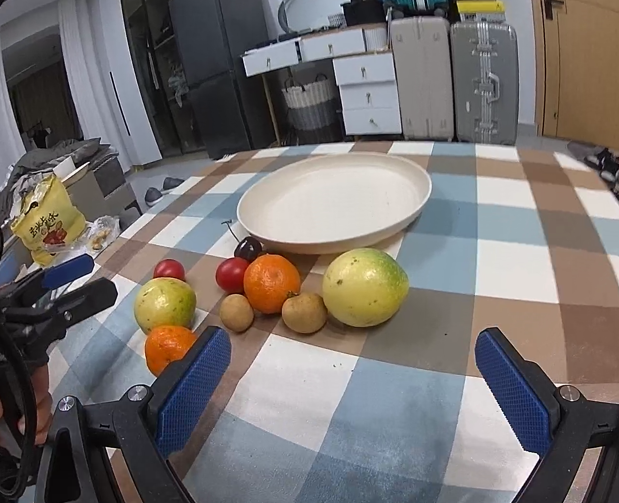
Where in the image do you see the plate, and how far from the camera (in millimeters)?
(334,204), 363 millimeters

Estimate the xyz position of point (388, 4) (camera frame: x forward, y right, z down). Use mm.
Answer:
(1311, 414, -1529)

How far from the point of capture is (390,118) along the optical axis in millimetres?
1770

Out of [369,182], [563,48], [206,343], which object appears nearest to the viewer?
[206,343]

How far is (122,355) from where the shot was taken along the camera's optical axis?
251mm

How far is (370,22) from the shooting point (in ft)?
4.708

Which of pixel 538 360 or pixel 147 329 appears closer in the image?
pixel 538 360

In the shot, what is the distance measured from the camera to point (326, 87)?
1896mm

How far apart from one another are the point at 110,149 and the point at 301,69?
1.536 meters

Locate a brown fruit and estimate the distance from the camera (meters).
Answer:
[303, 312], 0.213 meters

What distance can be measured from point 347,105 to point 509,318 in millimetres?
1967

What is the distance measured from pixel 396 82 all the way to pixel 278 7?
1.348 m

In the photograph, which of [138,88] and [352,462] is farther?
[138,88]

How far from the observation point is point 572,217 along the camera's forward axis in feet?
0.784

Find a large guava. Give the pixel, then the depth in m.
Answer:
(364, 287), 0.190 m

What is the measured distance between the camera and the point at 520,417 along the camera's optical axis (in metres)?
0.060

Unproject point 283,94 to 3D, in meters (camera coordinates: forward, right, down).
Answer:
(2.161, -0.249, -1.260)

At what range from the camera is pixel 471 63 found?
1239 millimetres

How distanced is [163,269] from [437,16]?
1.918 metres

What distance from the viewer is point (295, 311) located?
214mm
